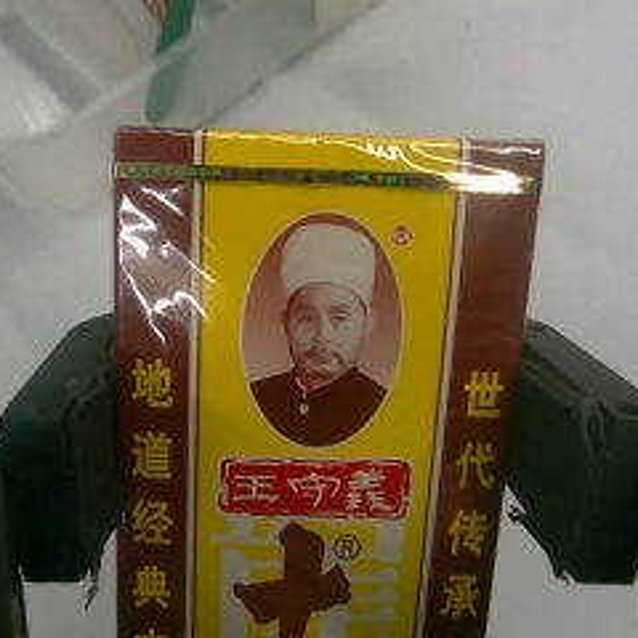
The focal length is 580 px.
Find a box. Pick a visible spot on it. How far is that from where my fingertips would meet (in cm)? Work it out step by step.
Where the fingertips would meet: at (299, 352), depth ≈ 11.2 cm
Box: at (322, 253), depth ≈ 7.7 cm
Forward = object depth − fingertip depth = 7.7 − 11.2 = -3.5 cm
Right of the fingertips ≈ 0.0 cm
Down from the fingertips ≈ -1.5 cm
Straight-line distance = √(forward² + right² + down²) = √((-3.5)² + 0.0² + (-1.5)²) = 3.8 cm
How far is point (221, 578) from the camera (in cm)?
8.4
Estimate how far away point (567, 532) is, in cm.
7.1
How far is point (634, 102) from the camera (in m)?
0.23
